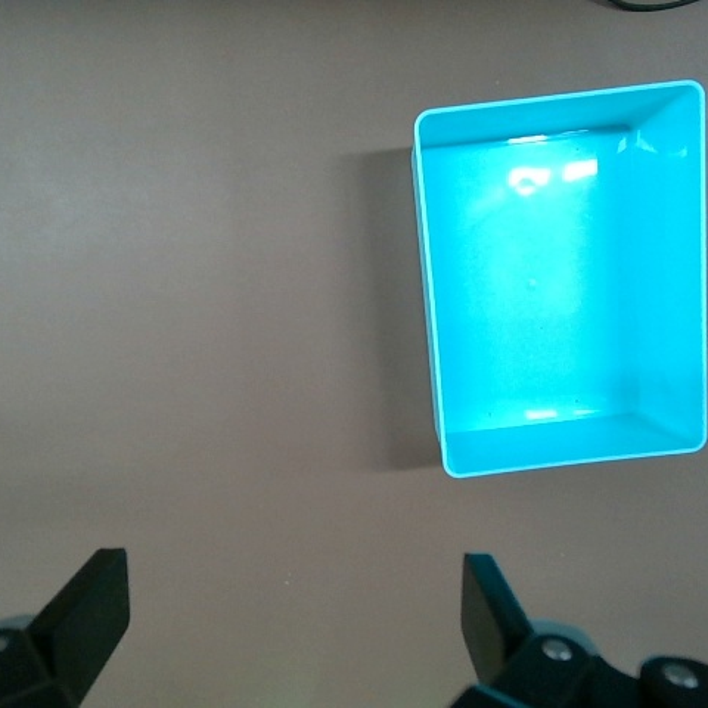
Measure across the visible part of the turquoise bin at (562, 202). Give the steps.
Real span ≈ 32.1 cm
Edges: (555, 96), (587, 460)
Span in pixels = sqrt((587 - 555)^2 + (460 - 96)^2) = 365 px
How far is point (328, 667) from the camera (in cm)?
66.1
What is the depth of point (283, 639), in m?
0.656
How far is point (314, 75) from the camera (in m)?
0.558
